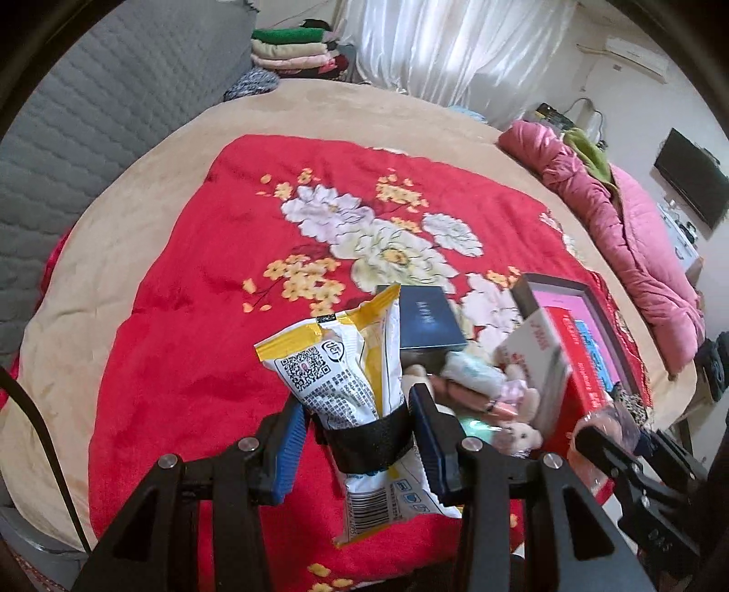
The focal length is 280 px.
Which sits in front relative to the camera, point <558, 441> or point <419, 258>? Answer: point <558, 441>
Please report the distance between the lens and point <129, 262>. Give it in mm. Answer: about 271 mm
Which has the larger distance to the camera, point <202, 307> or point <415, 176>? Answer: point <415, 176>
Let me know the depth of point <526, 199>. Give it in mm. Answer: about 628 mm
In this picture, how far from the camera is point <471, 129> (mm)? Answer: about 1082 mm
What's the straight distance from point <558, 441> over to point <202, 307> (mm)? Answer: about 394 mm
